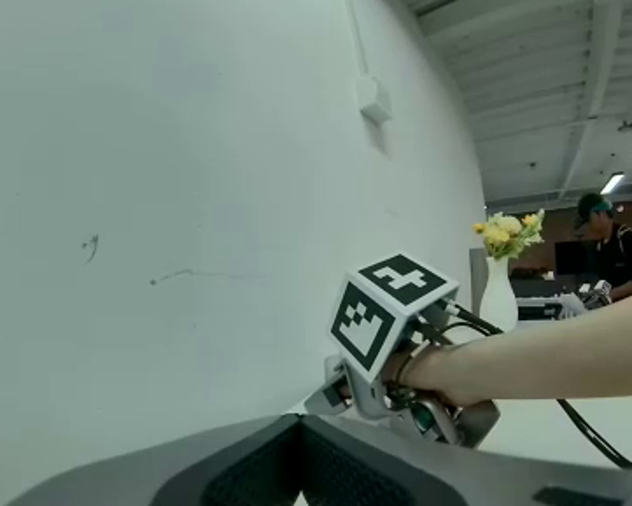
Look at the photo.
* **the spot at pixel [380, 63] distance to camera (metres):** 0.715
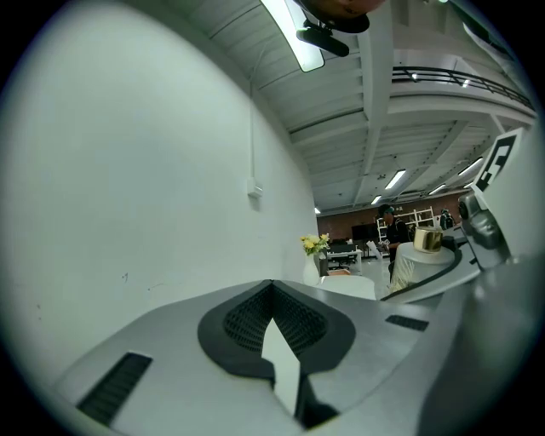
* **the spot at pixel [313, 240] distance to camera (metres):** 0.756
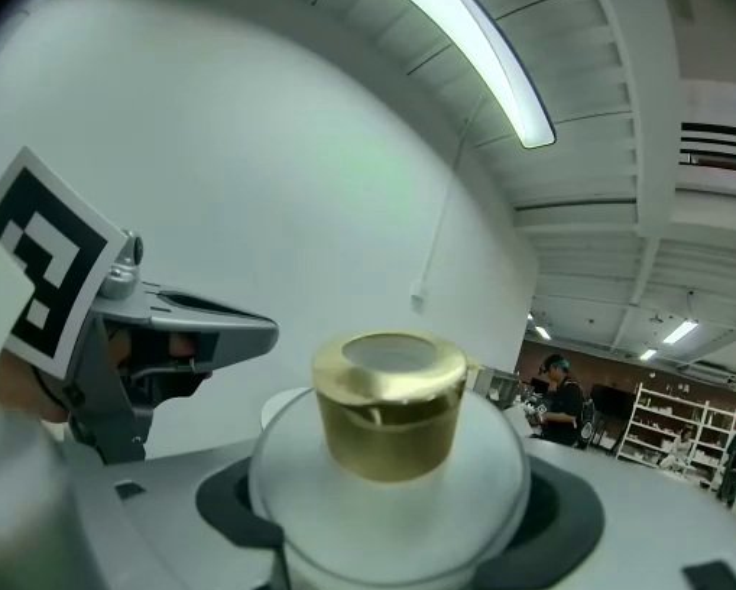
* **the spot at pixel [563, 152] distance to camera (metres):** 1.011
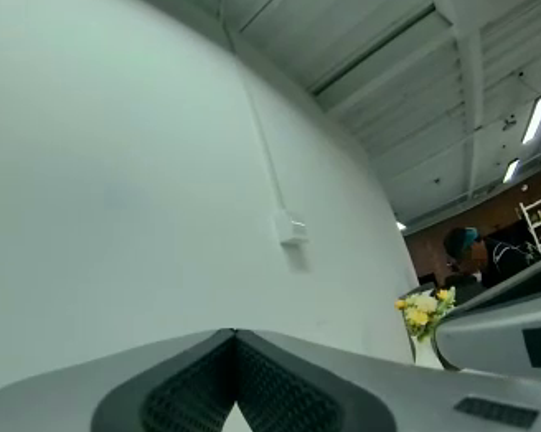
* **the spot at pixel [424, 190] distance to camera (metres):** 4.199
